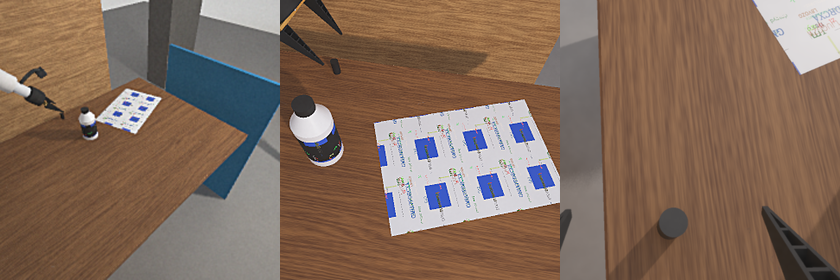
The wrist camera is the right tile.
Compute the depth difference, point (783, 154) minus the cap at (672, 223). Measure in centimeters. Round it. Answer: 6
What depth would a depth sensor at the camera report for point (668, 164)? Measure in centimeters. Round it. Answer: 22
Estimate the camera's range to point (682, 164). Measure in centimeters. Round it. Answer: 22
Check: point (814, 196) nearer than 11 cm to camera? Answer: No.
